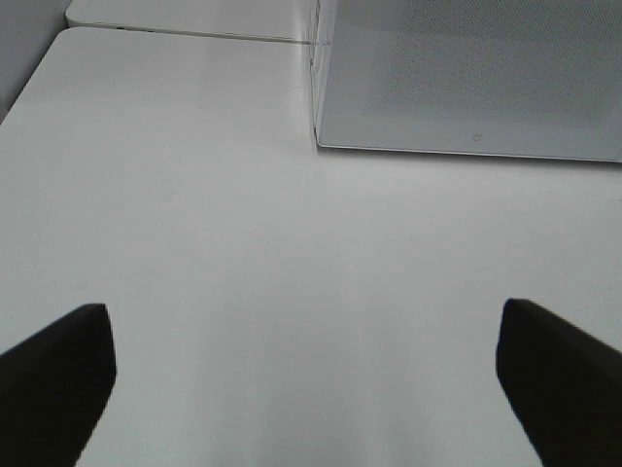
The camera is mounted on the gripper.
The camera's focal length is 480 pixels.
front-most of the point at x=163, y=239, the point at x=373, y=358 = The point at x=373, y=358.
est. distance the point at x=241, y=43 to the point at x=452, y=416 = 0.55 m.
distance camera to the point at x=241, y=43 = 0.69 m.
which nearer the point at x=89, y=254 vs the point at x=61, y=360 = The point at x=61, y=360.
